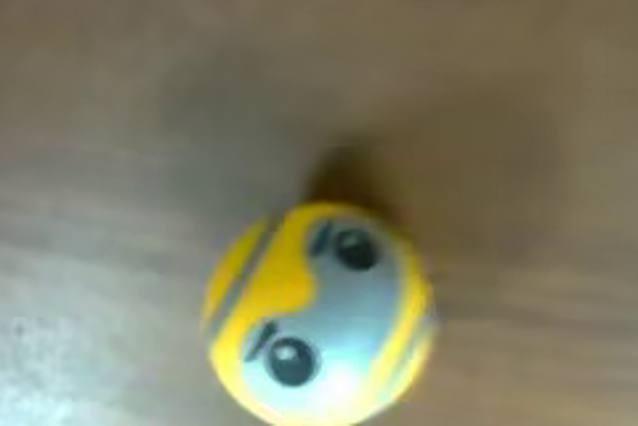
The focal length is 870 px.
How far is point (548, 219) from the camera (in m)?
0.243
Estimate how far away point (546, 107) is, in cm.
23.1
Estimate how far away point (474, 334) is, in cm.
26.3
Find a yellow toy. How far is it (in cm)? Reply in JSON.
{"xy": [320, 312], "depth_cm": 21.2}
